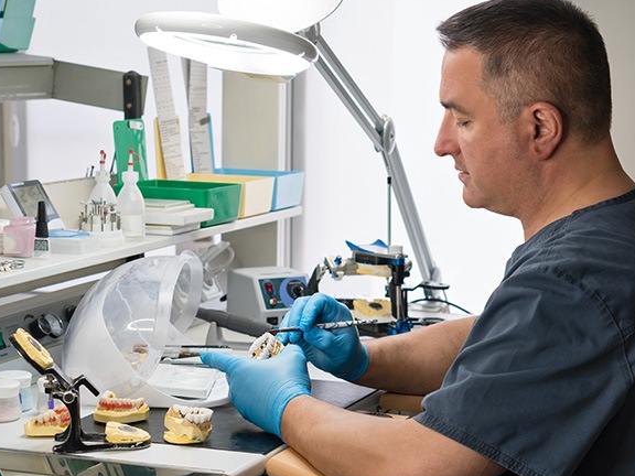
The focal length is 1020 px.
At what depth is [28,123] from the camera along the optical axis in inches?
109

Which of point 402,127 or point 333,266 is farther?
point 402,127

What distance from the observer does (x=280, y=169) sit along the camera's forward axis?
118 inches

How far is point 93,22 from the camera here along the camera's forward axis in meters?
2.90

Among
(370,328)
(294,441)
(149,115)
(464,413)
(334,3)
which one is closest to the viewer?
(464,413)

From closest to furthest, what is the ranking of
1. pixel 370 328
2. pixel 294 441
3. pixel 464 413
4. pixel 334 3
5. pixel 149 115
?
pixel 464 413 → pixel 294 441 → pixel 334 3 → pixel 370 328 → pixel 149 115

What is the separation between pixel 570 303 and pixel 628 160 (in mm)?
1689

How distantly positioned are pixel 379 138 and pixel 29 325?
93cm

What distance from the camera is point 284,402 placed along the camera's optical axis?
1569 millimetres

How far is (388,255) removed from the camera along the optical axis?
2.38 metres

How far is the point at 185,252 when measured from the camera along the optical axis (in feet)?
6.70

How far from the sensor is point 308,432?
4.92ft

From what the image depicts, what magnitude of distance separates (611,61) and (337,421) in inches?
69.4

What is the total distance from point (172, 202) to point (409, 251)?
1.45 meters

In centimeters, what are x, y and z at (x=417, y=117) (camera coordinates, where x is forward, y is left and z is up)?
(351, -34, 41)

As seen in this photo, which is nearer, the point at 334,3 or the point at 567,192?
the point at 567,192

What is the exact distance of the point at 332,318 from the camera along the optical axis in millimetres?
1951

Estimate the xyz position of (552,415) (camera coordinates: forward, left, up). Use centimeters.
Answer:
(127, -29, -22)

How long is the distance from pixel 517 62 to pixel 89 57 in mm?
1789

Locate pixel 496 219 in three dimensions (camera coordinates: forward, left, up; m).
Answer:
(3.42, -0.60, 0.06)

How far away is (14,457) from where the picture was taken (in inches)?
61.8

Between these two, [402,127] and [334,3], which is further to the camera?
[402,127]

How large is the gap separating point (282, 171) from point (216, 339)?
2.23 ft
